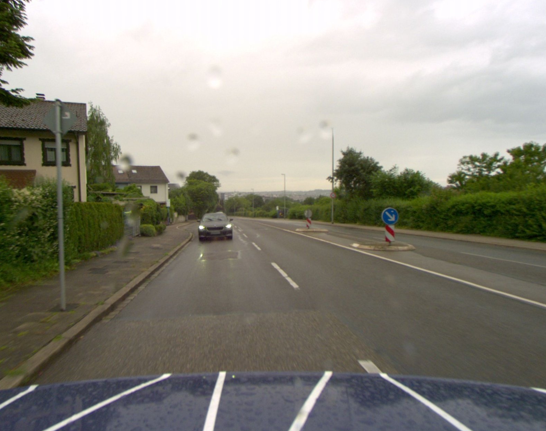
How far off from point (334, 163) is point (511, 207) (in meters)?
19.5

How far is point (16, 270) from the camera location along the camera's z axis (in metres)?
5.63

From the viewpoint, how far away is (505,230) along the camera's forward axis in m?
16.8

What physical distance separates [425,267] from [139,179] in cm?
4525

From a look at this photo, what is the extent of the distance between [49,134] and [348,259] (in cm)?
892

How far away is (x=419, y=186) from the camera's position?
28287 millimetres

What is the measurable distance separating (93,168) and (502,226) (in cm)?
3909

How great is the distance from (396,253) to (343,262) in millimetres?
2634

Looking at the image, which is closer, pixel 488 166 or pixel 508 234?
pixel 508 234

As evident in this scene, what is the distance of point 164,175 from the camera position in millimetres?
49858

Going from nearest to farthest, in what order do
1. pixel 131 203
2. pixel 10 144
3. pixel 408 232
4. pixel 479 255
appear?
pixel 479 255 → pixel 10 144 → pixel 131 203 → pixel 408 232

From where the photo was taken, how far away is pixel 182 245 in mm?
14448

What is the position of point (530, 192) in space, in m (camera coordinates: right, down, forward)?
(11.01, -1.02, 15.85)

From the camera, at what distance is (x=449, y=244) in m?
16.2

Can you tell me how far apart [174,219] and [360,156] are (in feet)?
82.7

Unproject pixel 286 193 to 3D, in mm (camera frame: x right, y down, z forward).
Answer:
(2184, -4960, 73057)

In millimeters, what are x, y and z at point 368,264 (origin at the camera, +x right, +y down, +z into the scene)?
(2575, 1394, 9469)

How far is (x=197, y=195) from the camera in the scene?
66.7 m

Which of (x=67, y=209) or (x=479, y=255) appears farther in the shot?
(x=479, y=255)

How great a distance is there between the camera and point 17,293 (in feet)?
17.6

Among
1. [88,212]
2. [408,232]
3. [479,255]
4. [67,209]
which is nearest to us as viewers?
[67,209]

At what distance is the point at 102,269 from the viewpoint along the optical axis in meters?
8.15
